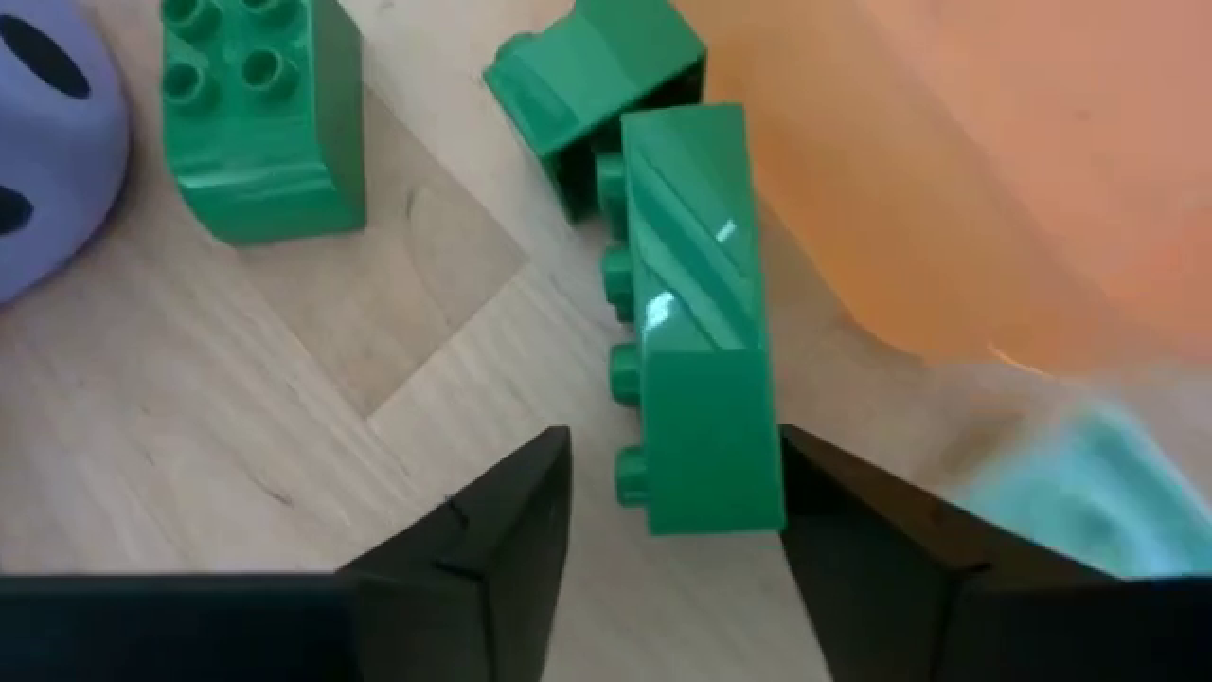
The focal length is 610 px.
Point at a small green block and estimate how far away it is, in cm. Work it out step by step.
Location: (701, 474)
Opposite edges: (667, 110), (703, 531)
Span in the image = √((703 − 667)² + (531 − 110)²) = 423 px
Physical span ≈ 5.8 cm
Depth = focal length × physical span / span in the image = 610 × 5.8 / 423 = 8.4 cm
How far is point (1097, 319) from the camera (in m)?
0.11
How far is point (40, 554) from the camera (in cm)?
12.6
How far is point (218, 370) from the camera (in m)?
0.13
